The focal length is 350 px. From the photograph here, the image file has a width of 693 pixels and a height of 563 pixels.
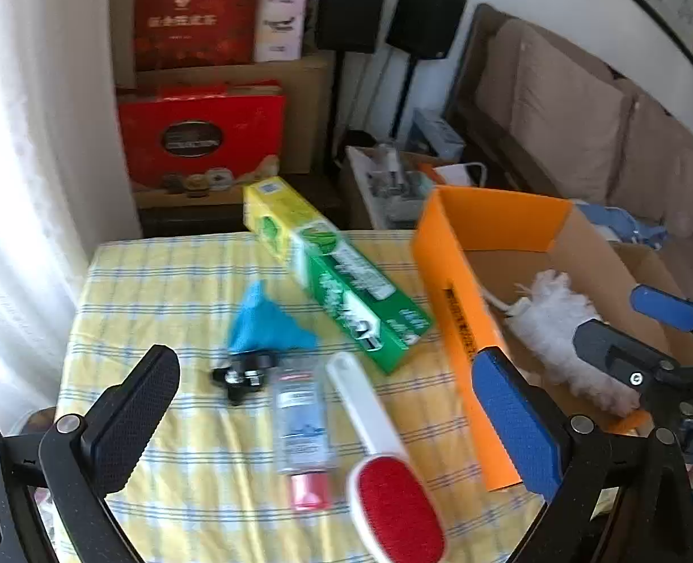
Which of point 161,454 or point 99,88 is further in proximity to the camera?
point 99,88

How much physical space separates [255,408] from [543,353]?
0.29 m

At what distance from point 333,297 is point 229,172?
424mm

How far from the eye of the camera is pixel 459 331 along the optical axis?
1.014ft

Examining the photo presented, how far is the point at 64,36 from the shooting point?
0.729 ft

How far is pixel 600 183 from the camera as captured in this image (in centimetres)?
95.7

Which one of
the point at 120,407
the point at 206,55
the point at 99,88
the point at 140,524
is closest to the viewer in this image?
the point at 120,407

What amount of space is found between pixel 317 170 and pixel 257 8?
1.338ft

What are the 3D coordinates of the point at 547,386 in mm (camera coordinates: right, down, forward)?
(218, 118, 324)

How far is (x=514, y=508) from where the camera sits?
0.24 meters

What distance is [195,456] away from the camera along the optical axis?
230 mm

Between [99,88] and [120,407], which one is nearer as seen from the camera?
[120,407]

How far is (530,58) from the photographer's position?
763mm

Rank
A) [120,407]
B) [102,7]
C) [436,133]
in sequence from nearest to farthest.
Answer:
[120,407]
[102,7]
[436,133]

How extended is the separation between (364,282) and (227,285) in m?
0.14

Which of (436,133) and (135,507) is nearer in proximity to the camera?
(135,507)

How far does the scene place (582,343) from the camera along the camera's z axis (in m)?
0.13

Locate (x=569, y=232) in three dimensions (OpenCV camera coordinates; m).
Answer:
(0.323, -0.062, 0.430)

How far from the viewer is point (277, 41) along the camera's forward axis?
56.0cm

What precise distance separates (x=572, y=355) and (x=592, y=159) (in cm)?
96.1

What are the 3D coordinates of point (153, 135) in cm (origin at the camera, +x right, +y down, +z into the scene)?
(-33.1, -24.7, 50.0)

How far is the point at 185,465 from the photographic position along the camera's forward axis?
0.733 feet

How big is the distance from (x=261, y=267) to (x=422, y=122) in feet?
3.00
